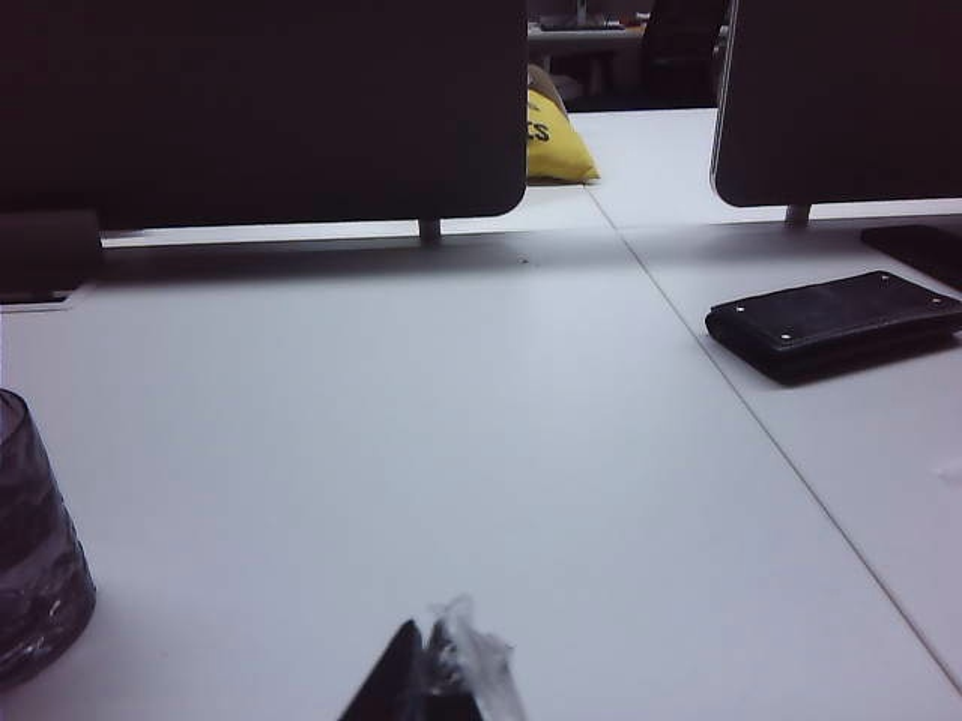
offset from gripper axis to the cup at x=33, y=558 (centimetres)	left: 16.4, down: 11.6
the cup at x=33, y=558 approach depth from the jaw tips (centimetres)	11.4
